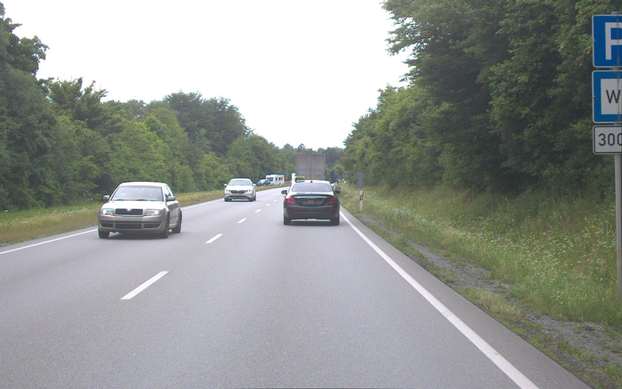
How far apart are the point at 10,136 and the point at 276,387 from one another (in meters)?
48.0

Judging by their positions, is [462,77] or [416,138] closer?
[462,77]

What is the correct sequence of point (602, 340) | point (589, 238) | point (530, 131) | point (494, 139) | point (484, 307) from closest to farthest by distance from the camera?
point (602, 340)
point (484, 307)
point (589, 238)
point (530, 131)
point (494, 139)

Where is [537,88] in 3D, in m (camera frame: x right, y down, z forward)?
(5.66, -2.51, 27.48)

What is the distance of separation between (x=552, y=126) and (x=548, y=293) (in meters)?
18.2

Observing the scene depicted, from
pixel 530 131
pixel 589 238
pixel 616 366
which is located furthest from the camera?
pixel 530 131

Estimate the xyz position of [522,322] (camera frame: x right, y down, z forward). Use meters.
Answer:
(2.28, 1.40, 11.86)

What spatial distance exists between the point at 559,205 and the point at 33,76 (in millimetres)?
39616

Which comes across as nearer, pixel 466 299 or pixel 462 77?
pixel 466 299

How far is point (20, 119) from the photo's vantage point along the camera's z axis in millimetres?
61383

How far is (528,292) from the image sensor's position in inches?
574

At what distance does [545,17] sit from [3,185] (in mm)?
30891

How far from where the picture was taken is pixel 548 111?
31.7m

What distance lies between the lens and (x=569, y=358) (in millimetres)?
9607

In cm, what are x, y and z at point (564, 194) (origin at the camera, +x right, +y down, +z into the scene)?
(716, 10, 3106)

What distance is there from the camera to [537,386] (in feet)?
27.0

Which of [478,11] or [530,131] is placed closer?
[478,11]

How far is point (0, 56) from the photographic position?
62967 millimetres

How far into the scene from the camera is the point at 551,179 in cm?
3423

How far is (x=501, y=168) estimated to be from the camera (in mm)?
35947

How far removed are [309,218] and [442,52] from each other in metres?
8.19

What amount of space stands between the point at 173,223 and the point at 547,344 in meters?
19.4

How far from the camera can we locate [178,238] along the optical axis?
2786 centimetres
